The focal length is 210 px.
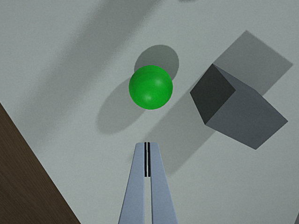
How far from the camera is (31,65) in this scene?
0.27 metres

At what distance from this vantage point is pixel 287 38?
275mm

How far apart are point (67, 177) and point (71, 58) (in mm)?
235

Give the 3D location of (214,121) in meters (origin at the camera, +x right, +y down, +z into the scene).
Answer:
(0.075, 0.010, 0.241)

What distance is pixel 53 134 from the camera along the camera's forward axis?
13.26 inches

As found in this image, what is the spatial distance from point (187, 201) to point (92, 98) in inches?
12.38

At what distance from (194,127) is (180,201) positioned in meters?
0.20

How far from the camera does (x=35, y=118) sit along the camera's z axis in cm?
31.8

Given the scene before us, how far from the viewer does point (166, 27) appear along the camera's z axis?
257 mm

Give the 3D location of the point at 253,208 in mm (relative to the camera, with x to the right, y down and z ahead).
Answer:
(241, 224, 489)

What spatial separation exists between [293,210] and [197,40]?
49.1 centimetres

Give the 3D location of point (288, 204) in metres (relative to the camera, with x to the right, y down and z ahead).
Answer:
(0.320, 0.216, 0.490)

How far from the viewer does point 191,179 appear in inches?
16.50

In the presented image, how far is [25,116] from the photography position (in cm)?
31.5

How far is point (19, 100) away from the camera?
29.9 cm

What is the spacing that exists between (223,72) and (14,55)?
270 millimetres

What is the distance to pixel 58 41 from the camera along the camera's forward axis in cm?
25.8
